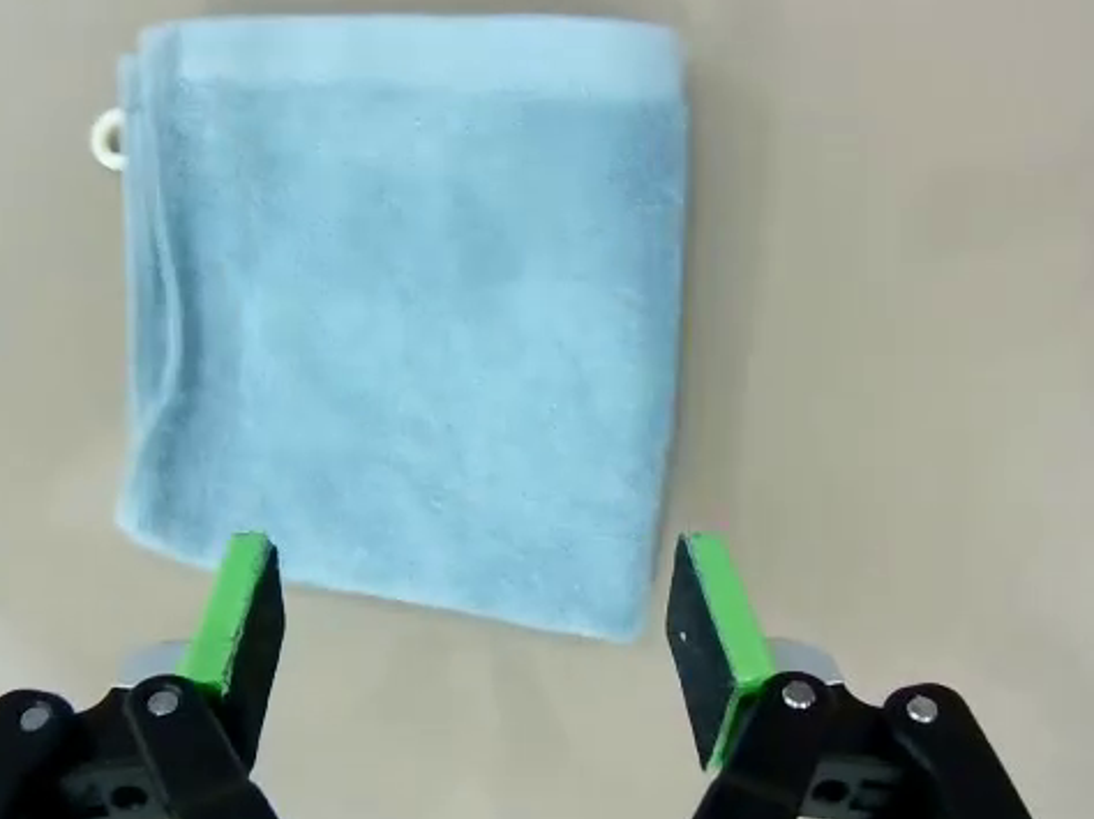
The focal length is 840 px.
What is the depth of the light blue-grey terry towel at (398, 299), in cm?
27.3
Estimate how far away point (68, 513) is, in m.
0.318
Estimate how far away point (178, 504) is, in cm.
29.0
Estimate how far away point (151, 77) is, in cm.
25.3
